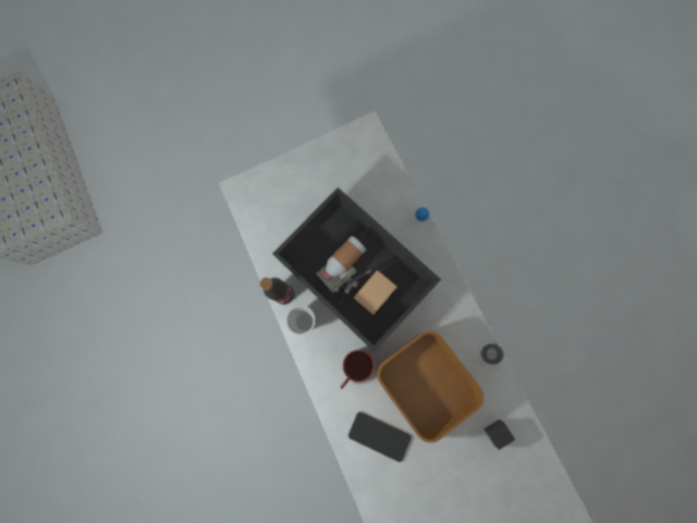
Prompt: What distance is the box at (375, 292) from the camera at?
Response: 1.24 m

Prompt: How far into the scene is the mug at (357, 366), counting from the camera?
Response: 1.26 m

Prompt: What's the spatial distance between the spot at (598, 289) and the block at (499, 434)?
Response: 1.12 m

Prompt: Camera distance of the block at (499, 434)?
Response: 1.16 m

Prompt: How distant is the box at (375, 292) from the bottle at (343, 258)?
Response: 0.13 m

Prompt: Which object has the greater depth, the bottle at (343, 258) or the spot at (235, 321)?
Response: The spot at (235, 321)

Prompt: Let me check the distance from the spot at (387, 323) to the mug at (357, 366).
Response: 0.15 m

